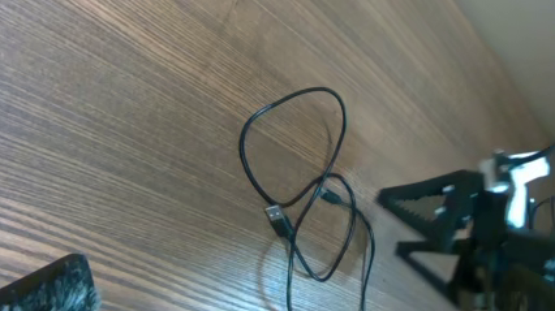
Query: Can you tell how far the point at <460, 288> is from the camera?
Result: ~363 millimeters.
Query: Can you tell how far the point at <246, 285> is from the camera?
Result: ~335 millimeters.
Query: Can you tell how far the point at <270, 260> is from the camera?
Result: ~351 millimeters.
Query: Can you tell how far the point at <377, 40> is from the camera?
Result: ~484 millimeters.
